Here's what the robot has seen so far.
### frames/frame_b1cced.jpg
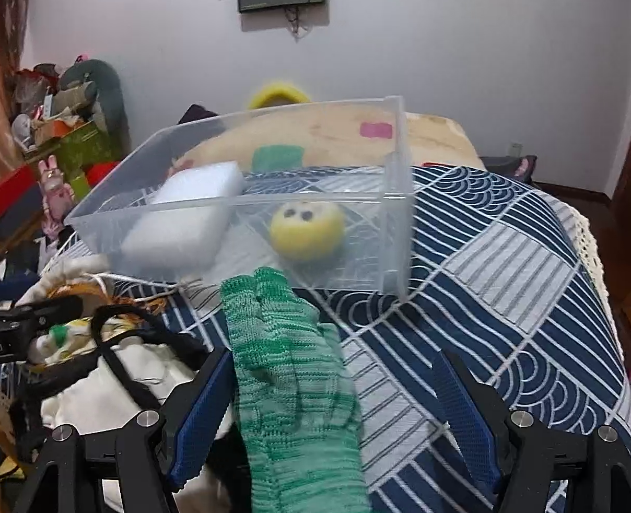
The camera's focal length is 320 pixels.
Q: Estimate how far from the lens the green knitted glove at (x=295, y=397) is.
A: 4.3 inches.
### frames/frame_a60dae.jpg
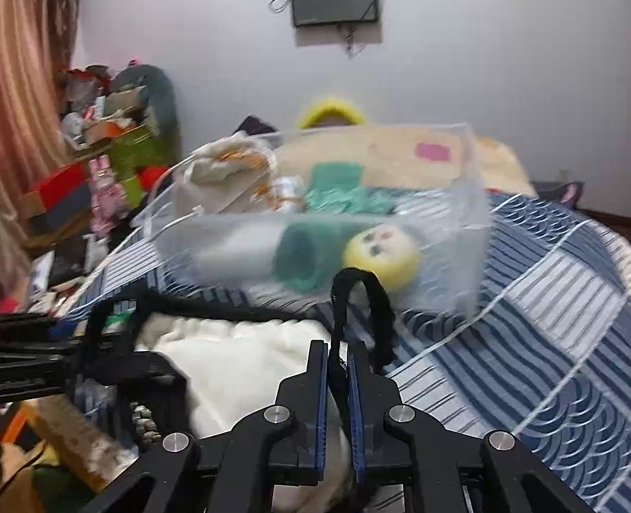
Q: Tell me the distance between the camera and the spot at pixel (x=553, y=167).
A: 53.9 inches.
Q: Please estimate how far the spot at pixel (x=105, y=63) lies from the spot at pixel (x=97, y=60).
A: 3.5 inches.
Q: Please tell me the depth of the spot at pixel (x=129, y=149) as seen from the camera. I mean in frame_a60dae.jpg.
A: 55.8 inches.
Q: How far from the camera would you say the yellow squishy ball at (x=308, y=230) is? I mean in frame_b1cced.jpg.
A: 6.6 inches.
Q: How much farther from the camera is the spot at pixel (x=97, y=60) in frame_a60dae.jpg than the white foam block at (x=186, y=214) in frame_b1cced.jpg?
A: 52.2 inches.
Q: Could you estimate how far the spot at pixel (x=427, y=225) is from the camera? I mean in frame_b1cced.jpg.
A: 9.2 inches.
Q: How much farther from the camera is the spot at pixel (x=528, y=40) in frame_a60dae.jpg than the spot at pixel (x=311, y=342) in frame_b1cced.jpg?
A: 35.9 inches.
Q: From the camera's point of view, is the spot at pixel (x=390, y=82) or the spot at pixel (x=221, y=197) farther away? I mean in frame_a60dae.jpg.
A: The spot at pixel (x=390, y=82).
